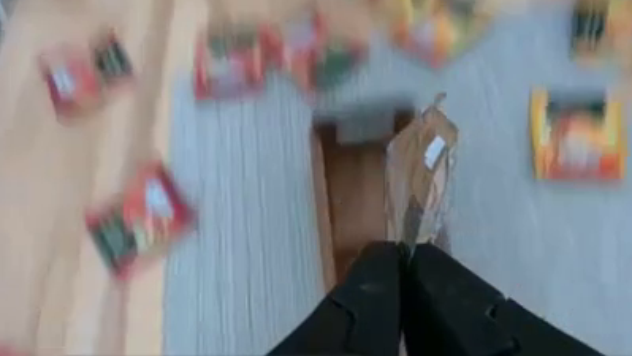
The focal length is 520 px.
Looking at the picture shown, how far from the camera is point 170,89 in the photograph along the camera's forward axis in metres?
0.452

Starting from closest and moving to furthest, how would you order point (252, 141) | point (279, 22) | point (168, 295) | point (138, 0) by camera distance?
point (168, 295)
point (252, 141)
point (279, 22)
point (138, 0)

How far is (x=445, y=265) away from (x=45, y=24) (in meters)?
0.542

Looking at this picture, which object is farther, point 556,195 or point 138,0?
point 138,0

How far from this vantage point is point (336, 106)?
414mm

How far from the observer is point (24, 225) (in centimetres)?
42.3

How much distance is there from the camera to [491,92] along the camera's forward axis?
0.390 meters

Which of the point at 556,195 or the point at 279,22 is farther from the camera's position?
the point at 279,22

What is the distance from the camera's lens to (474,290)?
0.077 m

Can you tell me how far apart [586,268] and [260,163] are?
0.800ft

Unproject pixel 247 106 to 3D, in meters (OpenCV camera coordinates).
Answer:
(-0.056, -0.059, 0.429)

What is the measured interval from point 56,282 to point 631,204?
41.6 cm

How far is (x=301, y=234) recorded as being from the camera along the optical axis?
37.6 cm

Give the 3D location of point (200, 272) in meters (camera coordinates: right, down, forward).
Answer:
(-0.082, 0.068, 0.378)

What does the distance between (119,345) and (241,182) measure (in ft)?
0.465

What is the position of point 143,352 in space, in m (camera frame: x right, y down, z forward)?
(-0.117, 0.119, 0.362)

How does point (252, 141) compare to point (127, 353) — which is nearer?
point (127, 353)

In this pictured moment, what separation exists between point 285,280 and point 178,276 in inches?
3.15

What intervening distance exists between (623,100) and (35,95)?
1.622 ft

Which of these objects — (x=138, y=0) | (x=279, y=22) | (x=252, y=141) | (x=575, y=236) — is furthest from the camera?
(x=138, y=0)

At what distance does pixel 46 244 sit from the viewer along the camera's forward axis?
0.412 meters

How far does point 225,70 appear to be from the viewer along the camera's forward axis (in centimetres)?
44.2

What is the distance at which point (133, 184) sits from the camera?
0.418 meters
